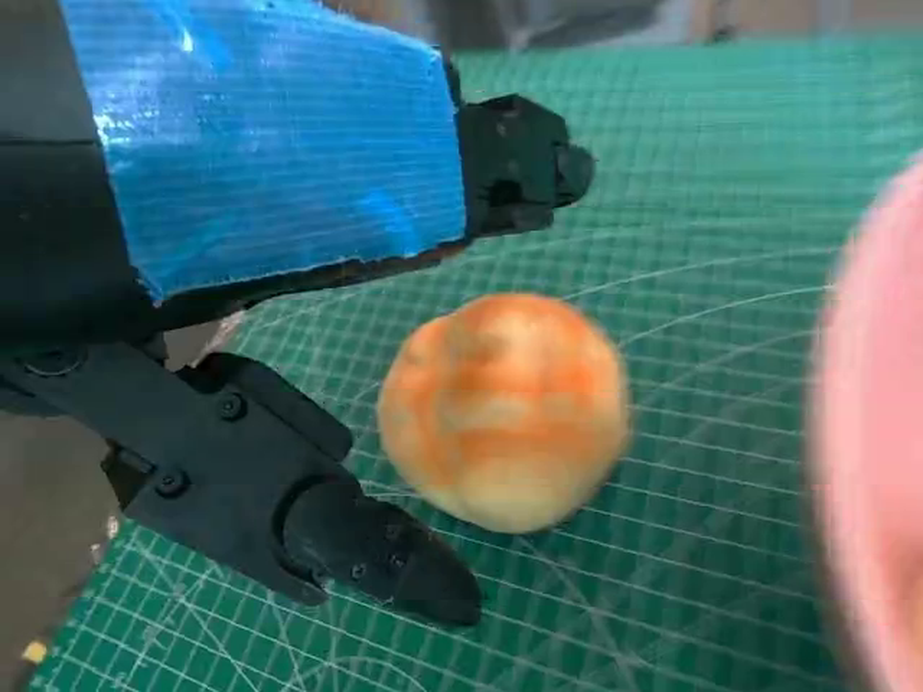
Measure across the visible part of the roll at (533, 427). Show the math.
Real size ≈ 7.5 cm
Edges: (407, 338), (605, 478)
Size in pixels = √((605 - 407)² + (478 - 338)²) = 242 px
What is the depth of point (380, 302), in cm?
25.1
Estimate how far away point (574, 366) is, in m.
0.15
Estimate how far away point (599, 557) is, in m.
0.17
